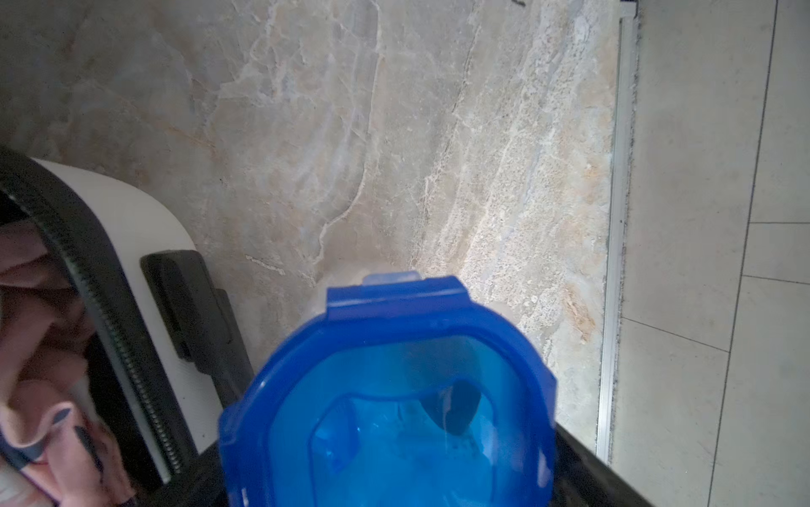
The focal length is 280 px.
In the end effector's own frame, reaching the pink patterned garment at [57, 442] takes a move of 118 millimeters to the left, 9 millimeters down and 4 millimeters forward.
